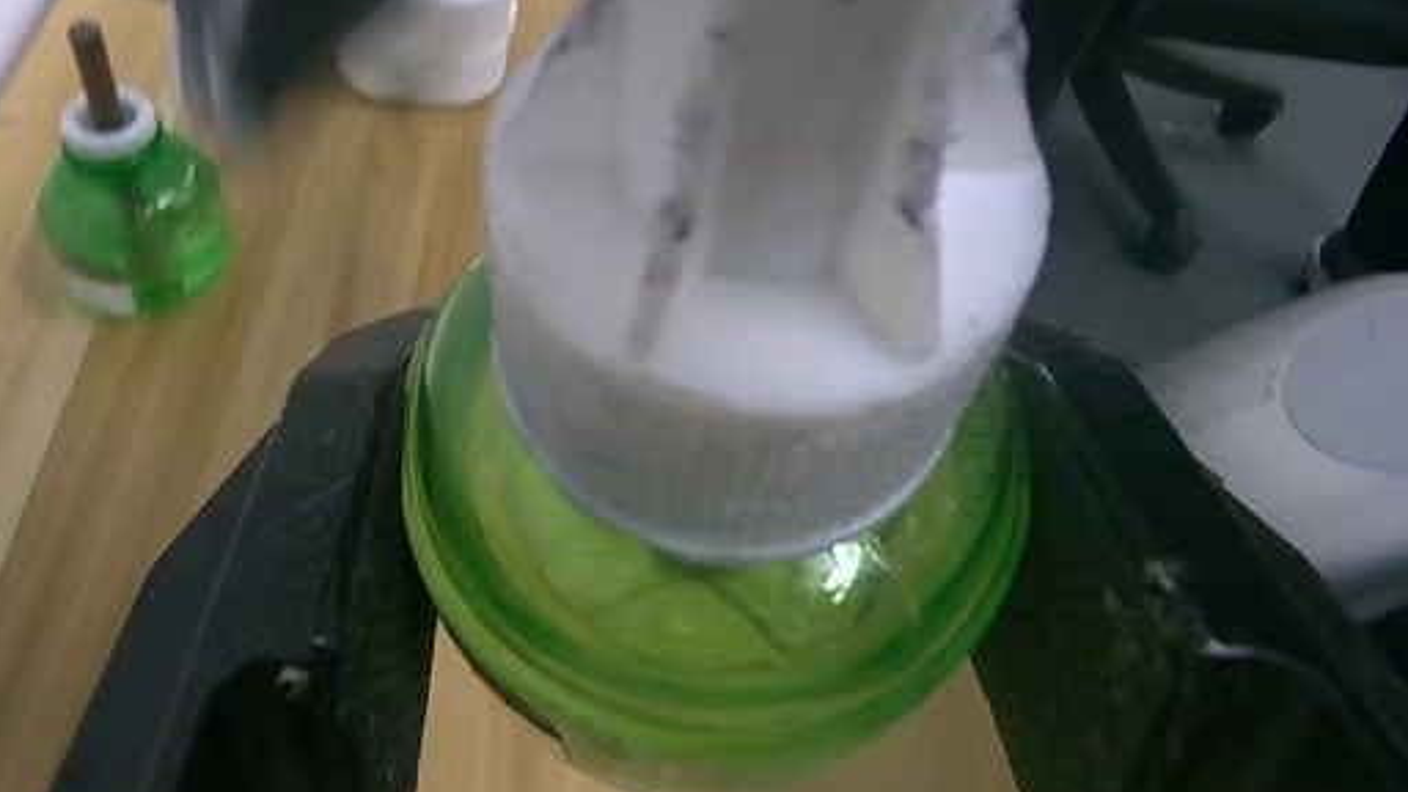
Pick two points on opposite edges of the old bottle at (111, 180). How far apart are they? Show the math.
Physical size ~ 4.2 cm
Endpoints: (45, 236), (171, 130)
Apparent size = sqrt((171 - 45)**2 + (236 - 130)**2) = 165 px
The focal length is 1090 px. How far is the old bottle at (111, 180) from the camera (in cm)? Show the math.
Distance from the camera = focal length * physical size / apparent size = 1090 * 4.2 / 165 = 27.7 cm
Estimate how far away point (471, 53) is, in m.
0.33
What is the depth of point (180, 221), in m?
0.27
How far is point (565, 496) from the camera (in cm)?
6.3
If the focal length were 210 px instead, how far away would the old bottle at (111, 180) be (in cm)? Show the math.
Distance from the camera = focal length * physical size / apparent size = 210 * 4.2 / 165 = 5.3 cm
